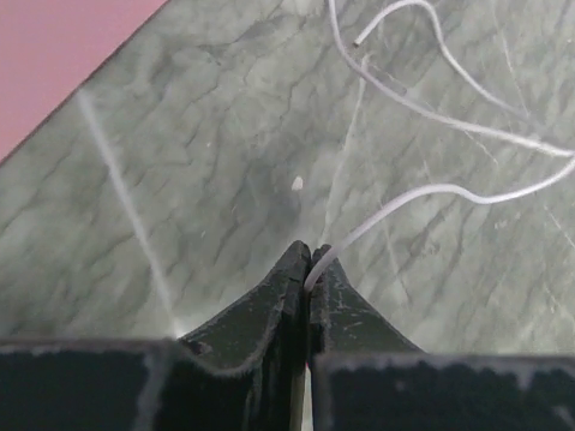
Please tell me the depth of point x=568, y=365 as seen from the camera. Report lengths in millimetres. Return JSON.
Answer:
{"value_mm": 33}
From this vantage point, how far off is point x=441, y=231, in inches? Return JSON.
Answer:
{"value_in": 7}
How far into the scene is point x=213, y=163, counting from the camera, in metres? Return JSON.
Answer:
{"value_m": 0.15}
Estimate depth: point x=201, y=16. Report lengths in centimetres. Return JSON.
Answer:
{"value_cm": 14}
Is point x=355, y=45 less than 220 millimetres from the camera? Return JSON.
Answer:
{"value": true}
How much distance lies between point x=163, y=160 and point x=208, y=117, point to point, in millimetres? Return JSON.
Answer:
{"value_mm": 17}
